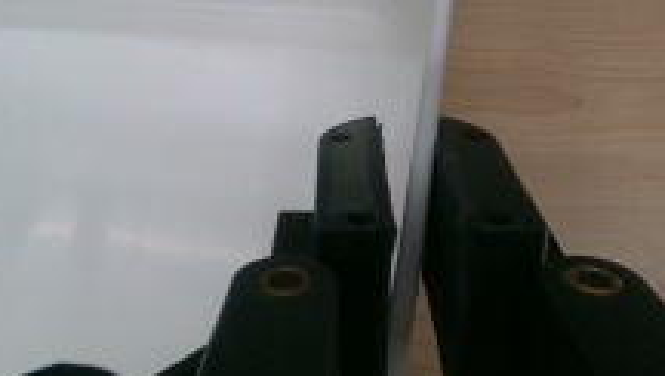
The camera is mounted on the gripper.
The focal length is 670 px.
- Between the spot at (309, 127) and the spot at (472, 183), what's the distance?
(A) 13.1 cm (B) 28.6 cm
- A
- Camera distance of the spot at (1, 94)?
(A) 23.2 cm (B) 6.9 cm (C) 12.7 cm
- A
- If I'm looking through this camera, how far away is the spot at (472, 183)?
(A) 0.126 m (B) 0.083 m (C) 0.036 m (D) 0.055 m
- B
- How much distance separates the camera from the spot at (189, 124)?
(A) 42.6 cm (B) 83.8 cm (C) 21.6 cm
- C
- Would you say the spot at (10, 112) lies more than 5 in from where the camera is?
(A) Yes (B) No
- A
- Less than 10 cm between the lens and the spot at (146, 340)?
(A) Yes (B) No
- B
